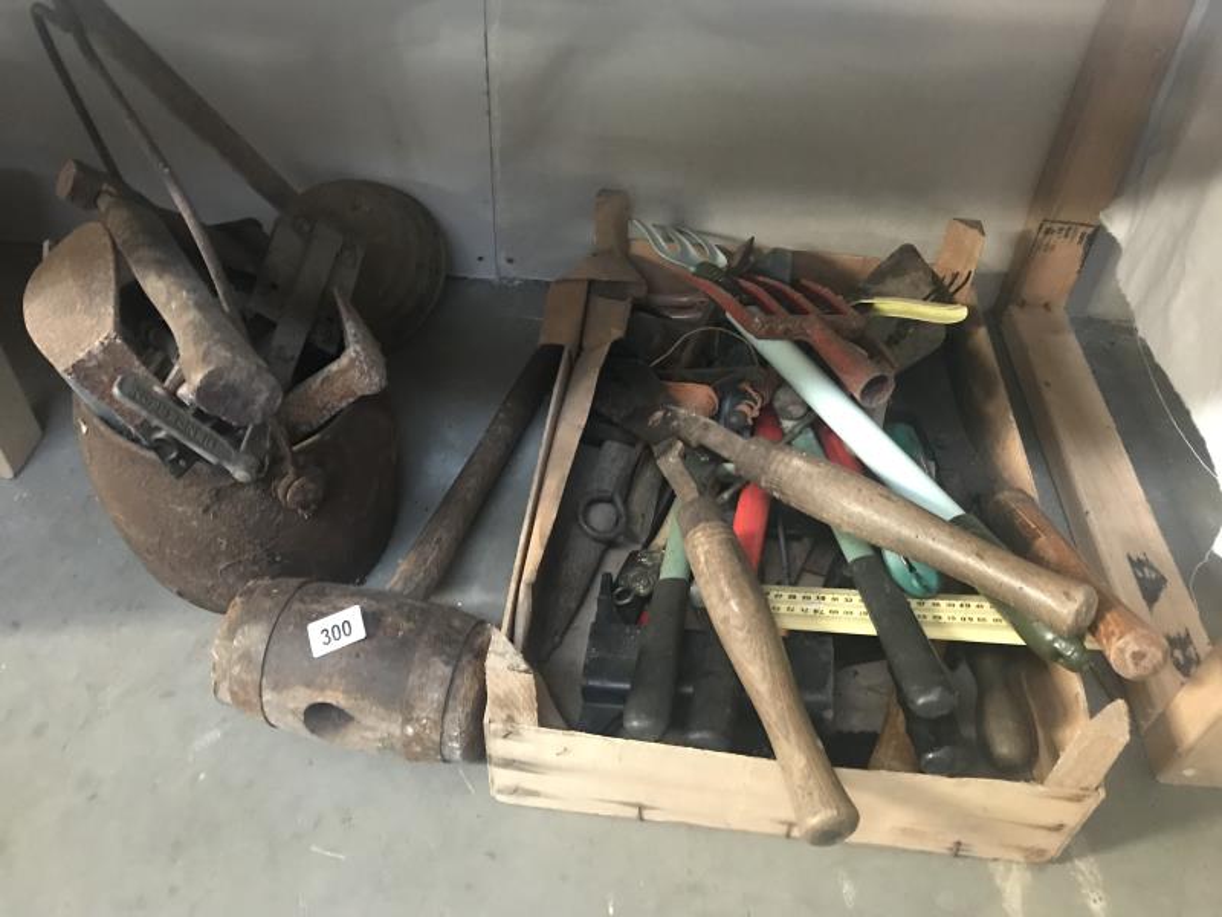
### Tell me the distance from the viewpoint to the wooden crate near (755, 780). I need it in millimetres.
I'd say 970 millimetres.

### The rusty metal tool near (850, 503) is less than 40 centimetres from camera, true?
Nope

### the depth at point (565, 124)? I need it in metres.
Close to 1.363 metres.

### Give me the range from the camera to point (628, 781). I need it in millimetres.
Close to 997 millimetres.

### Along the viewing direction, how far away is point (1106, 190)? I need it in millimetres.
It's 1309 millimetres away.

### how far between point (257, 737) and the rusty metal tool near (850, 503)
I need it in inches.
Somewhere around 18.4 inches.

